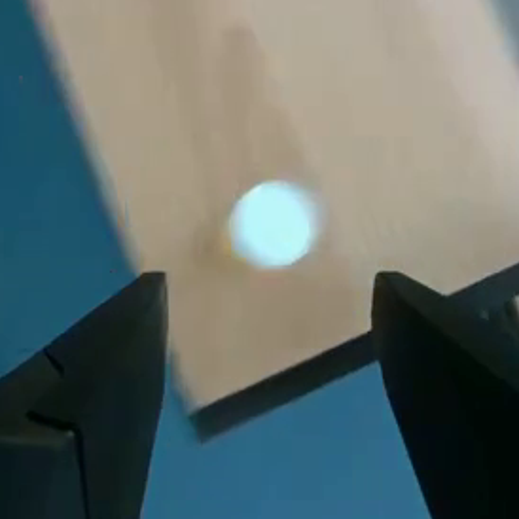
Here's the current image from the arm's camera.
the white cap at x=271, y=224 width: 1.1 inches
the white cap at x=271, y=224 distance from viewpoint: 7.7 inches
